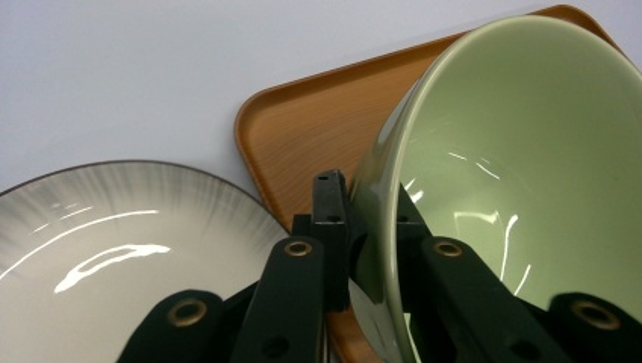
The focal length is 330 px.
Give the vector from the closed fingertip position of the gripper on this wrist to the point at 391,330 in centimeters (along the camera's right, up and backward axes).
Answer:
(0.6, -2.5, 4.2)

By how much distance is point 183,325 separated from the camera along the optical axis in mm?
55

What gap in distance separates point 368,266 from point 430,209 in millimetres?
98

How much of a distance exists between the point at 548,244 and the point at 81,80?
28.4 cm

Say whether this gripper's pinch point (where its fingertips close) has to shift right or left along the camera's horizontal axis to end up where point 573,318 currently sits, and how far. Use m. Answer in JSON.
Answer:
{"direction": "right", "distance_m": 0.035}

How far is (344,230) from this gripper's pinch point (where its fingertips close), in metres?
0.033

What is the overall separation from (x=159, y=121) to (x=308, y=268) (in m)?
0.178

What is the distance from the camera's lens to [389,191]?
0.077 meters

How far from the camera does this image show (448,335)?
6.1 cm

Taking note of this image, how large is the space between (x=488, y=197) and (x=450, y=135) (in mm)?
40

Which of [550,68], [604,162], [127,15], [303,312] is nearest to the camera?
[303,312]

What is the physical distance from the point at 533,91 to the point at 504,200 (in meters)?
0.060

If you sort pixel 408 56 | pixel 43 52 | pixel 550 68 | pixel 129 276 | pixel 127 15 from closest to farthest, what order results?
pixel 550 68, pixel 129 276, pixel 43 52, pixel 127 15, pixel 408 56

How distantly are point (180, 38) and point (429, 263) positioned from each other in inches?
9.17

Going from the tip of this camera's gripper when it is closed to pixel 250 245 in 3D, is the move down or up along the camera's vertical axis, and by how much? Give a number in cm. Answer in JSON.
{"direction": "down", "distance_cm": 2.7}

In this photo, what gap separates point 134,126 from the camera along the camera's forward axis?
0.200 meters

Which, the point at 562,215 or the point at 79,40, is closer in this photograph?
the point at 562,215

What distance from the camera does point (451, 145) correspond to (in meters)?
0.170

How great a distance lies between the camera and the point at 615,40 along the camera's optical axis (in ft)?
1.153

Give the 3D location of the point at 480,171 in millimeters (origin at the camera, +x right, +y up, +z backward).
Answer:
(85, 5, -174)

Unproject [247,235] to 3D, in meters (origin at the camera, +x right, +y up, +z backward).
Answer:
(-0.040, -0.029, -0.178)

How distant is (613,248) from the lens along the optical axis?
14.6 cm

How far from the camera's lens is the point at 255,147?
21.1 centimetres

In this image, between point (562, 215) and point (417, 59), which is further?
point (417, 59)

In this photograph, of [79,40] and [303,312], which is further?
[79,40]

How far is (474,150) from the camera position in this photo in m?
0.172

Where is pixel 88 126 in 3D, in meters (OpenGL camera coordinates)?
(-0.138, 0.033, -0.194)
